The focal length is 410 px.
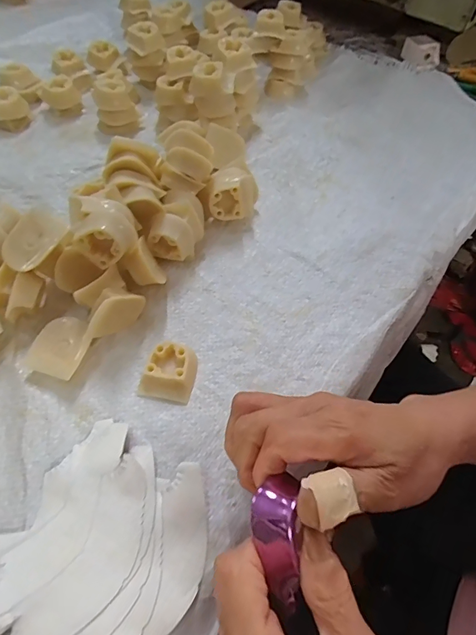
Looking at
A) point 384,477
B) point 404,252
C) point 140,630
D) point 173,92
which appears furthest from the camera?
point 173,92

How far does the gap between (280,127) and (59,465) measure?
41.7 cm

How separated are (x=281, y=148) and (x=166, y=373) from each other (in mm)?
297

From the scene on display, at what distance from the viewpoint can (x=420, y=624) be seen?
0.925ft

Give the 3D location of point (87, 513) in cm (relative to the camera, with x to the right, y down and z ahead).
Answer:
(-9.1, 11.9, 24.9)

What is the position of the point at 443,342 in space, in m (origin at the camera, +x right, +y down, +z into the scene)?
(0.592, 0.071, 1.179)

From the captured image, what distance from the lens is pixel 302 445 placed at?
0.634 feet

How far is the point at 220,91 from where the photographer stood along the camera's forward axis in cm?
40.7

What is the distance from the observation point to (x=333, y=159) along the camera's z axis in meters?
0.450

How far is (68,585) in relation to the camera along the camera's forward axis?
227mm

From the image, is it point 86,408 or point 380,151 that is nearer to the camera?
point 86,408

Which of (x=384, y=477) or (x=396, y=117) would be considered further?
(x=396, y=117)

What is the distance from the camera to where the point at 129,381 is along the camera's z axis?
30.5 centimetres

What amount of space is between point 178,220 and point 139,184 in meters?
0.041

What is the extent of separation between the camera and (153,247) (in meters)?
0.349

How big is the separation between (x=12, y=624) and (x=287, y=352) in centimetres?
23.2

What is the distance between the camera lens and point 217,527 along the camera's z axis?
9.98 inches

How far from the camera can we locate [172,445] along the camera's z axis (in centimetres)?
27.9

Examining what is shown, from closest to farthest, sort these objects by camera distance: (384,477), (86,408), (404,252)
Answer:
(384,477) → (86,408) → (404,252)

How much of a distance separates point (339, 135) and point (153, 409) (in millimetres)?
367

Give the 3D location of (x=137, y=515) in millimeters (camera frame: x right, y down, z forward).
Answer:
(-61, 121, 250)

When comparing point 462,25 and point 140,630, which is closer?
point 140,630

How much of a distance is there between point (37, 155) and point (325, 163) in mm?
310
